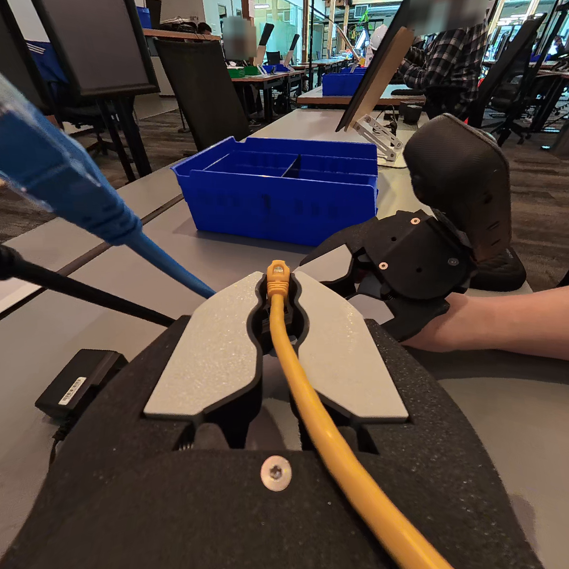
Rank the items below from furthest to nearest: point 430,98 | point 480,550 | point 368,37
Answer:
point 368,37 → point 430,98 → point 480,550

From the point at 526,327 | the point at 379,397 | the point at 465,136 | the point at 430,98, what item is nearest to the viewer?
the point at 379,397

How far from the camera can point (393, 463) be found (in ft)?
0.168

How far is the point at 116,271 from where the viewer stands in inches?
13.93

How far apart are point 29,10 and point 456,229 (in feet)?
19.301

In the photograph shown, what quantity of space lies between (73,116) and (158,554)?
3.948m

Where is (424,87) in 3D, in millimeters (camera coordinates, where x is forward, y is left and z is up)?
(1676, -869, 1223)

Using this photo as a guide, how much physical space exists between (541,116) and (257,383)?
5831mm

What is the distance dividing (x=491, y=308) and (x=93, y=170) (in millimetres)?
279

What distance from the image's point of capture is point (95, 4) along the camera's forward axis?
0.647 m

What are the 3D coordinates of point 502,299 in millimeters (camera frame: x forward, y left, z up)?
(232, -190, -13)

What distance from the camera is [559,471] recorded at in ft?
0.594

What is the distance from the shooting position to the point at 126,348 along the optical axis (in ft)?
0.839

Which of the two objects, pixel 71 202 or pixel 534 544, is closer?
pixel 71 202

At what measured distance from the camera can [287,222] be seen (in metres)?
0.382

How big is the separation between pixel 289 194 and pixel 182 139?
15.206 feet

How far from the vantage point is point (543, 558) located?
0.148 metres

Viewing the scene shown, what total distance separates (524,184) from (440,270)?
331.2cm

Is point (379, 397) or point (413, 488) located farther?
point (379, 397)

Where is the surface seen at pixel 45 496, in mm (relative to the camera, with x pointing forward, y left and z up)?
(47, 45, -40)

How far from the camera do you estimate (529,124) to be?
4268mm

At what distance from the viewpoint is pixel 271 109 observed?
471.5 centimetres

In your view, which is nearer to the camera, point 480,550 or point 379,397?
point 480,550
